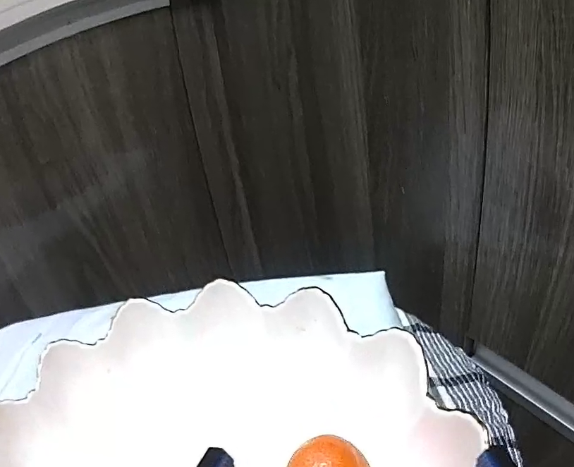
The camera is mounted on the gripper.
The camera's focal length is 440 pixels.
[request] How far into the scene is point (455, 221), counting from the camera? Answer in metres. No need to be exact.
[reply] About 0.31 m.
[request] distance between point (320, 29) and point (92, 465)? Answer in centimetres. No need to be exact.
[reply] About 37 cm.
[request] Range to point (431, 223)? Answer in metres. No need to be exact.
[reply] About 0.33 m.
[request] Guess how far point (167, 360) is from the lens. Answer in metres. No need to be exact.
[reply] About 0.26 m.
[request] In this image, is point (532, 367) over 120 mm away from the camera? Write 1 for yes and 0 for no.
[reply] 1
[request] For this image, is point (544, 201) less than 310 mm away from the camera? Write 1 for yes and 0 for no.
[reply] 1
